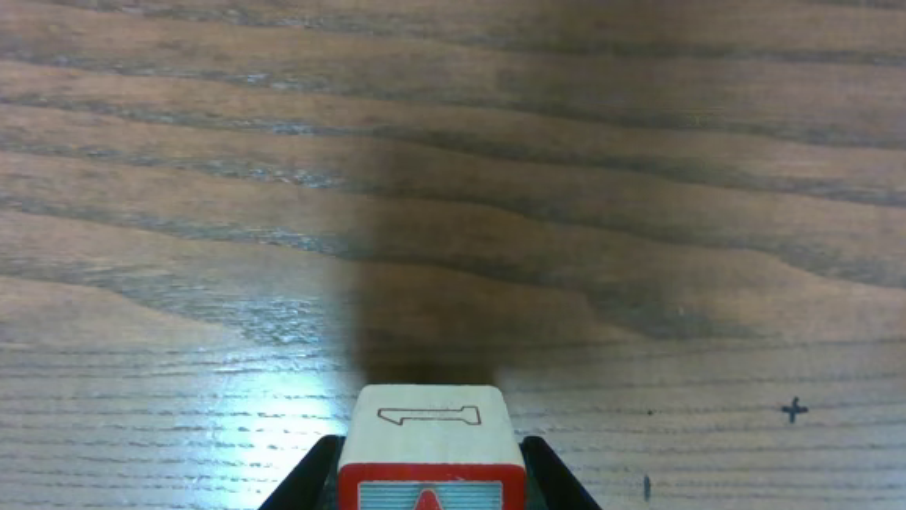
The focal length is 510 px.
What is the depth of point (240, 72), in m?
0.110
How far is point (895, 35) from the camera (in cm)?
10.8
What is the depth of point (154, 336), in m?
0.117
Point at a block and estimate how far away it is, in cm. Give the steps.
Pixel: (431, 462)
Endpoints: (339, 474), (524, 474)
Size in pixels = 524 - 339 = 185 px
Actual size ≈ 2.9 cm
Depth = focal length * actual size / size in pixels = 510 * 2.9 / 185 = 8.0 cm
